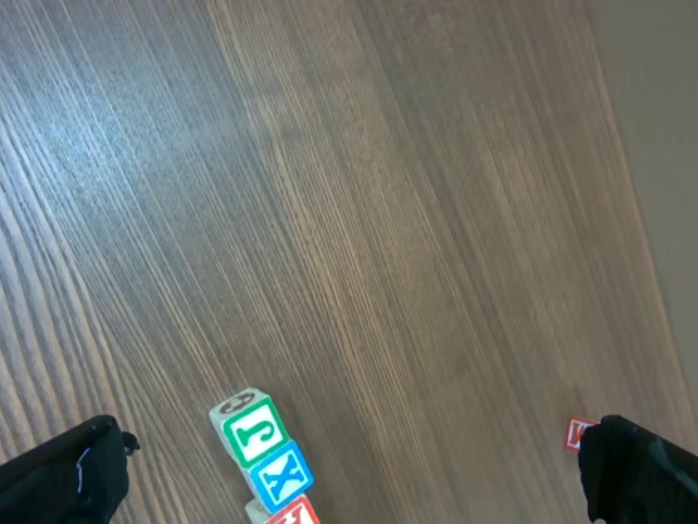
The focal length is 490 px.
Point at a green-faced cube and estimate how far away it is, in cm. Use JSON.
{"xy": [246, 420], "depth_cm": 25.7}
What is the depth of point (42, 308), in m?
0.24
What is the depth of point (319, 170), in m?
0.32
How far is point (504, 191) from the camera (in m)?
0.41
